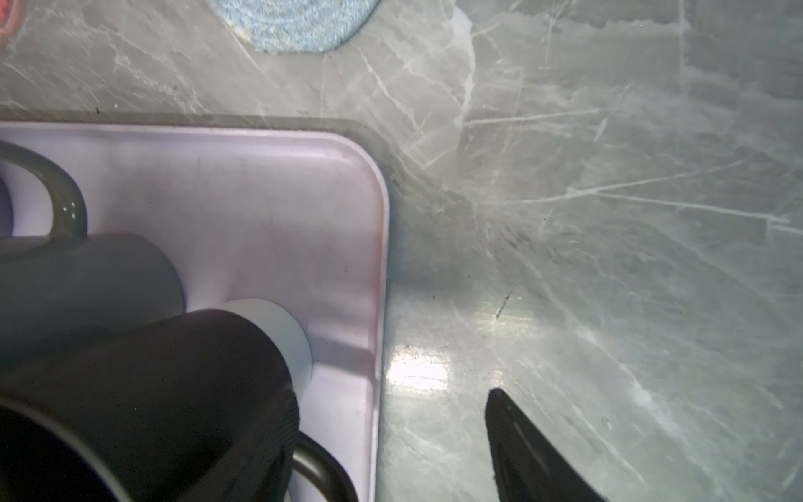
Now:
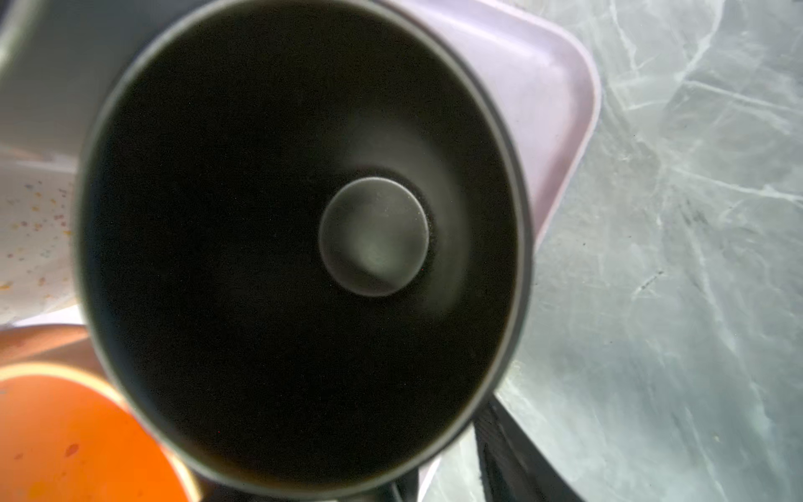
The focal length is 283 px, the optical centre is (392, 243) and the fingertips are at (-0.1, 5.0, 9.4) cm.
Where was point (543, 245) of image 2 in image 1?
[399, 312]
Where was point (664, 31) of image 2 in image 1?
[431, 85]
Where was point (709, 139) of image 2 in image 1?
[505, 166]
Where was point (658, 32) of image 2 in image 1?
[426, 89]
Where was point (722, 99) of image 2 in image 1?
[502, 126]
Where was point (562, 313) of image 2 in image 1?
[438, 363]
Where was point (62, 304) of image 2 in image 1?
out of view
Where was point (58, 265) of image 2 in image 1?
out of view
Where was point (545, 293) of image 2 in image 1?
[417, 350]
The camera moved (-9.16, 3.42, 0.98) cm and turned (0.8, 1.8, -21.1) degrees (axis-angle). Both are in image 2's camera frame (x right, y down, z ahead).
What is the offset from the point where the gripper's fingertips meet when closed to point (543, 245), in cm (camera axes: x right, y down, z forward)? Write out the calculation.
In image 1: (399, 312)
Lens distortion: small
Without the rotation = (399, 312) rotated by (-0.8, -1.8, 21.1) degrees = (364, 312)
Parallax in x = 364 − 543 = -179 px
Pixels from centre = 364 − 392 = -28 px
Depth = (focal length × move right − pixels from centre × move ahead) ÷ parallax = (283 × (-9.16) − (-28) × 0.98) ÷ (-179) = (-2592.28 − (-27.44)) ÷ (-179) = -2564.84 ÷ (-179) = 14.3 cm
Right of the camera = (x − centre x) × depth ÷ focal length = (543 − 392) × 14.3 ÷ 283 = 7.6 cm
Down from the camera = (y − centre y) × depth ÷ focal length = (245 − 243) × 14.3 ÷ 283 = 0.1 cm
Offset = (right, down, depth) − fingertips = (7.6, 0.1, 14.3) − (-0.1, 5.0, 9.4) = (7.7, -4.9, 4.9) cm
Between the fingers? no
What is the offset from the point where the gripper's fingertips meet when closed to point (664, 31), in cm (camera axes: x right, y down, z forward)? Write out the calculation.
In image 1: (431, 85)
Lens distortion: small
Without the rotation = (431, 85) rotated by (-0.8, -1.8, 21.1) degrees = (475, 114)
Parallax in x = 475 − 664 = -189 px
Pixels from centre = 475 − 392 = 83 px
Depth = (focal length × move right − pixels from centre × move ahead) ÷ parallax = (283 × (-9.16) − 83 × 0.98) ÷ (-189) = (-2592.28 − 81.34) ÷ (-189) = -2673.62 ÷ (-189) = 14.1 cm
Right of the camera ≈ 13.7 cm
Down from the camera ≈ -9.9 cm
Offset = (right, down, depth) − fingertips = (13.7, -9.9, 14.1) − (-0.1, 5.0, 9.4) = (13.8, -14.9, 4.7) cm
Between the fingers? no
